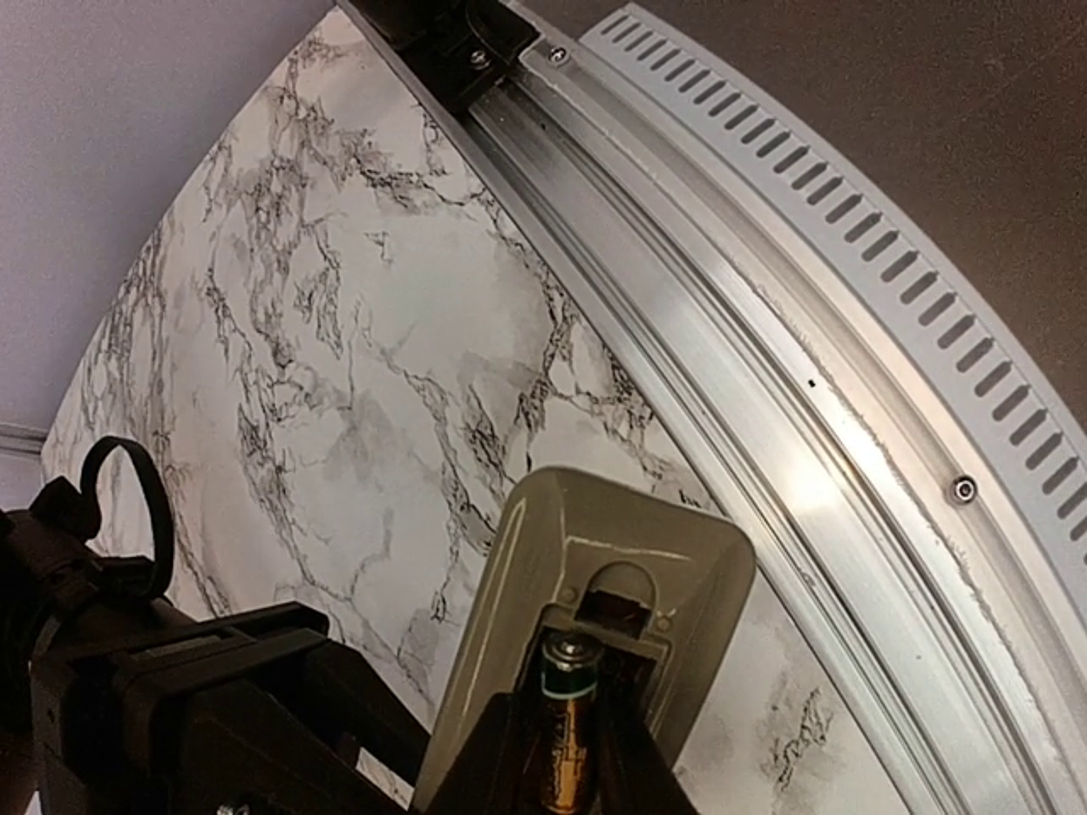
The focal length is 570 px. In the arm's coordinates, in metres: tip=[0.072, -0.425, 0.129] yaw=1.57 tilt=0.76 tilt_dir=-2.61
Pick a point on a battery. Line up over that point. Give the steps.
Battery: pixel (571, 654)
Spot straight below the gripper: (560, 717)
Offset right in the image ≈ 0.006 m
Offset up in the image ≈ 0.014 m
Image right, in the arm's axes = (cos(yaw), sin(yaw)) = (cos(1.57), sin(1.57)) = (0.001, 1.000)
Image up, in the arm's axes = (-sin(yaw), cos(yaw)) = (-1.000, 0.001)
Move = offset right * image right + offset up * image up = 0.006 * (0.001, 1.000) + 0.014 * (-1.000, 0.001) = (-0.014, 0.006) m
Goal = tip + move = (0.072, -0.425) + (-0.014, 0.006) = (0.058, -0.419) m
Distance to move = sqrt((-0.014)^2 + 0.006^2) = 0.015 m
Lined up already (within 0.02 m)? 0.015 < 0.02, so yes
